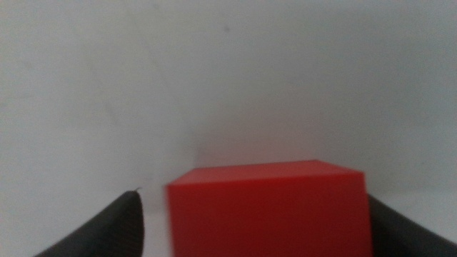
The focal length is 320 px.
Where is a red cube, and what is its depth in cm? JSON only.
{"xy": [284, 209], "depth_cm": 8.8}
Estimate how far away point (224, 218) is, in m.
0.089
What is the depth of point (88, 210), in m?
0.135
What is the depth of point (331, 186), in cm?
9.2
